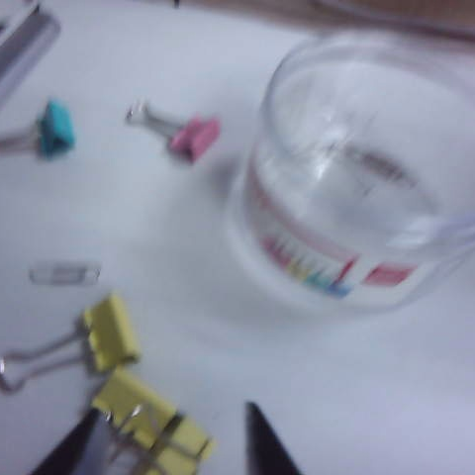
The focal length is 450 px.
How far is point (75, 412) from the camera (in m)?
0.16
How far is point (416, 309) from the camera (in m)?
0.19
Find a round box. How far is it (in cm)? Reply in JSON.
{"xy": [370, 178], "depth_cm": 23.1}
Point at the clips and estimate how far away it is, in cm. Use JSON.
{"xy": [128, 371], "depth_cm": 16.9}
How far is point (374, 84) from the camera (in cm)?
20.4
